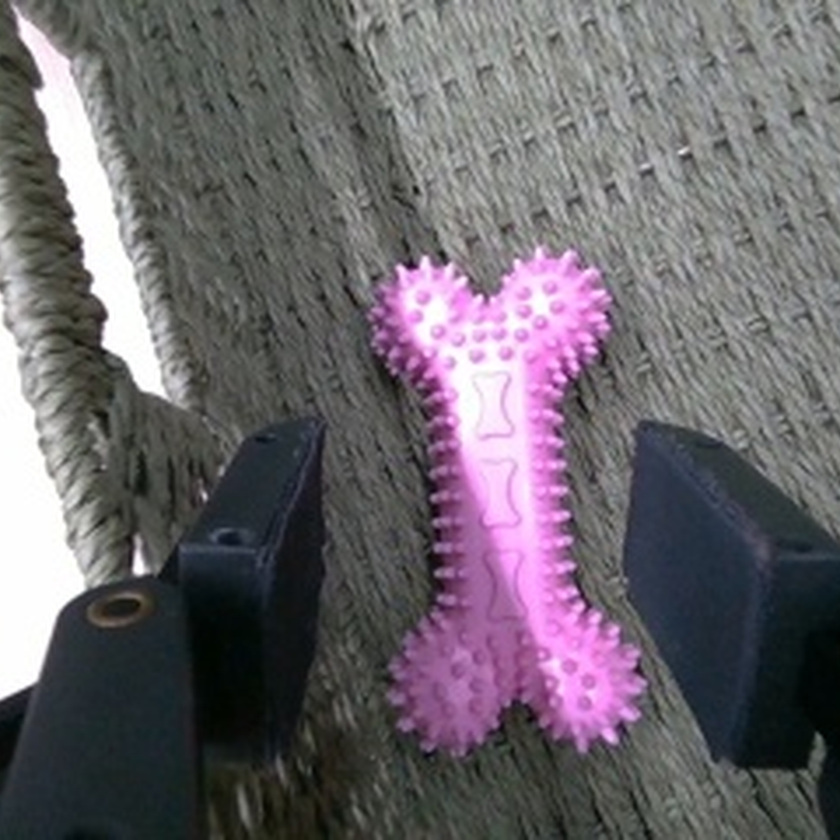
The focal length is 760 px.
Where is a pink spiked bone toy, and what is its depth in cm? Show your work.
Position in the image: (512, 642)
Endpoints: (499, 294), (518, 699)
Size in pixels = √((518 - 499)² + (699 - 294)²) = 405 px
Actual size ≈ 9.4 cm
Distance = focal length × actual size / size in pixels = 760 × 9.4 / 405 = 17.6 cm
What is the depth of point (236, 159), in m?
0.225
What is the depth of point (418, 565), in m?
0.202
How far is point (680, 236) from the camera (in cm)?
20.2
